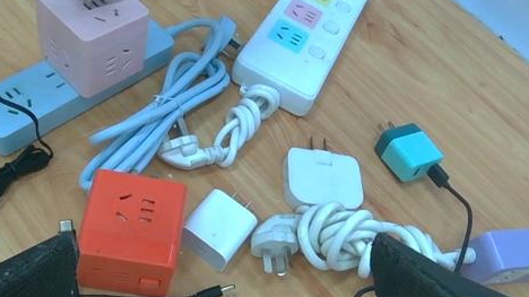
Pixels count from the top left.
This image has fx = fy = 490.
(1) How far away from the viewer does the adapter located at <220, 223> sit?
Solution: The z-distance from the camera to the adapter located at <220, 223> is 34.6 cm.
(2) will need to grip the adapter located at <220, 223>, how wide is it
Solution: Measured across, the adapter located at <220, 223> comes to 4.1 cm.
